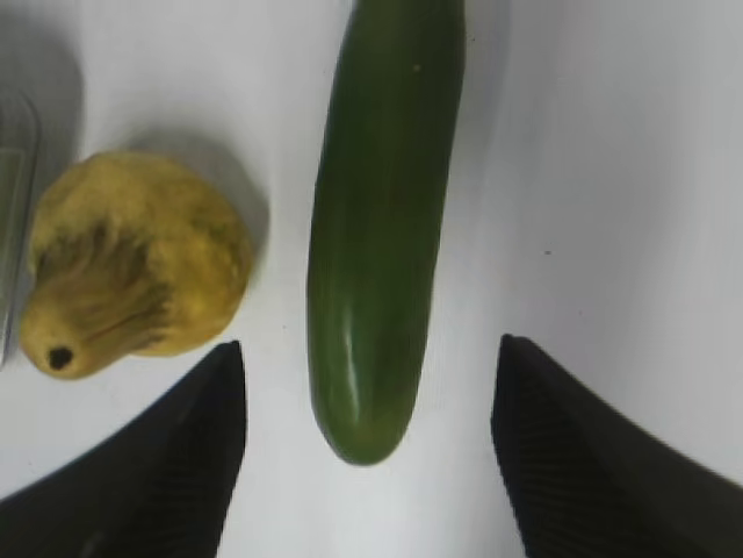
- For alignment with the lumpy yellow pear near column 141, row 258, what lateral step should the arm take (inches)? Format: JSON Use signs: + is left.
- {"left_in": 2.6}
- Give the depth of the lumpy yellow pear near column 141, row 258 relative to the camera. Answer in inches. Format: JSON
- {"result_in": 6.7}
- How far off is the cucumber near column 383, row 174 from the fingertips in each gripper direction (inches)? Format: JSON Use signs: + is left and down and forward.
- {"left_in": -0.2, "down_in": -0.9, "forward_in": 2.9}
